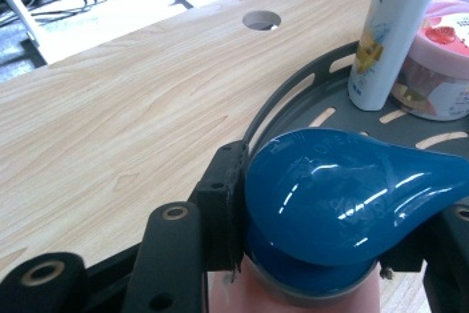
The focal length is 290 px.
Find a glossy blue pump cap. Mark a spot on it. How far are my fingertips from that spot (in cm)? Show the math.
Where the fingertips would meet: pixel (301, 175), depth ≈ 11.4 cm
Glossy blue pump cap: pixel (355, 196), depth ≈ 6.8 cm
Ahead = object depth - fingertip depth = 6.8 - 11.4 = -4.6 cm
Right of the fingertips ≈ 0.9 cm
Down from the fingertips ≈ 0.2 cm
Distance = sqrt(ahead^2 + right^2 + down^2) = sqrt((-4.6)^2 + 0.9^2 + 0.2^2) = 4.7 cm
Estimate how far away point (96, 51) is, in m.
0.326
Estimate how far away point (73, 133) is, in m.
0.254
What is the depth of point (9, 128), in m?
0.255
